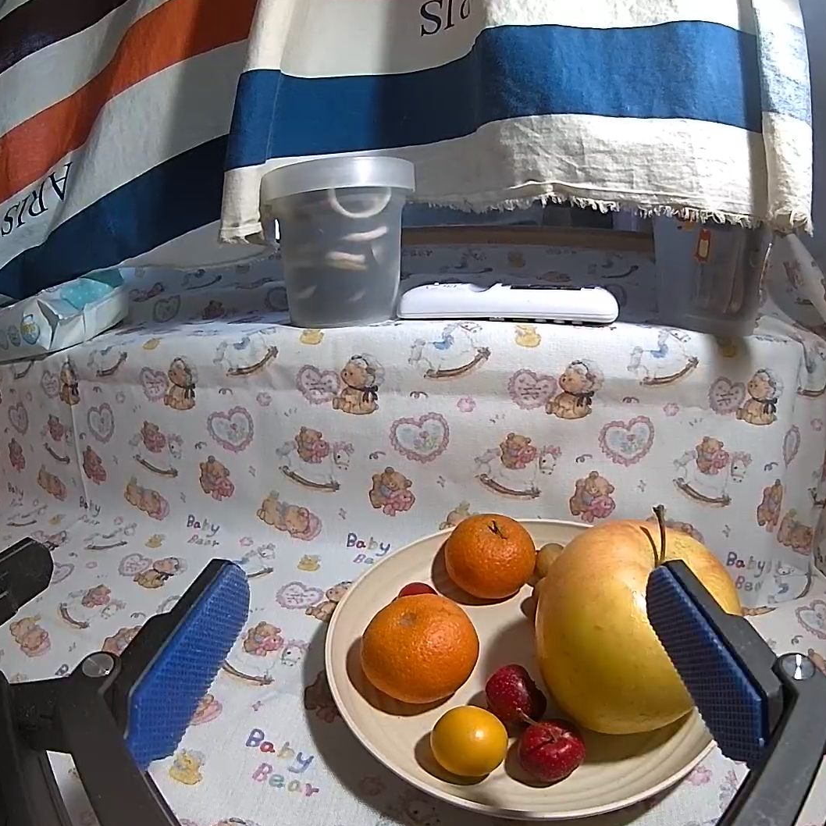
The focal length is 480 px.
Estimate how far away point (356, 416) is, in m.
0.299
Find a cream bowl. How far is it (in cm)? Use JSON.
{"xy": [371, 742], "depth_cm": 14.8}
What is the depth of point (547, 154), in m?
0.231
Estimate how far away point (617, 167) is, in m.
0.218
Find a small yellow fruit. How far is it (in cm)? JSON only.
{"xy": [468, 742], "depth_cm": 14.6}
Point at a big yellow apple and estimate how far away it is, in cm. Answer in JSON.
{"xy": [597, 640], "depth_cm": 14.7}
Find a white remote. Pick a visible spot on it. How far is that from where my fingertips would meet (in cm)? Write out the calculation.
Where the fingertips would meet: pixel (452, 556), depth: about 12.9 cm
White remote: pixel (509, 304), depth: about 28.7 cm
Forward = object depth - fingertip depth = 28.7 - 12.9 = 15.8 cm
Right of the fingertips: about 3.6 cm
Down from the fingertips: about -11.0 cm
Total distance = sqrt(forward^2 + right^2 + down^2) = sqrt(15.8^2 + 3.6^2 + (-11.0)^2) = 19.6 cm
